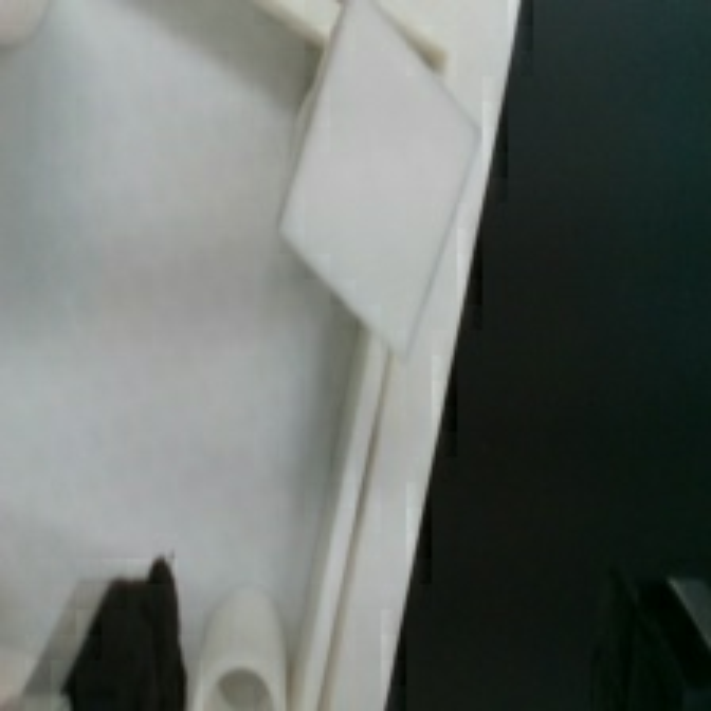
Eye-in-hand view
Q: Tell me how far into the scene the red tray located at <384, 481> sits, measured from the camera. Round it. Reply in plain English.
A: The camera can't see the red tray from here.
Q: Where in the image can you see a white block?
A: <382, 192>
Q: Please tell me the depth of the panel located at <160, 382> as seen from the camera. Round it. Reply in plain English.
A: Its depth is about 7 inches.
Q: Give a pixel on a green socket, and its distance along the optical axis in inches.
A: I can't find the green socket in this picture.
